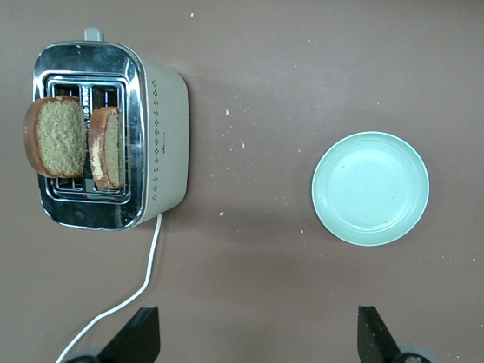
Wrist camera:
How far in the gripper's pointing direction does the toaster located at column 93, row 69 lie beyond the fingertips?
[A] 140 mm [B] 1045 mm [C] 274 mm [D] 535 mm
C
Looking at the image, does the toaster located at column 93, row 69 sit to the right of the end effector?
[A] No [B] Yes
A
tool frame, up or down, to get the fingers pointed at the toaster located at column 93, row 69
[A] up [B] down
A
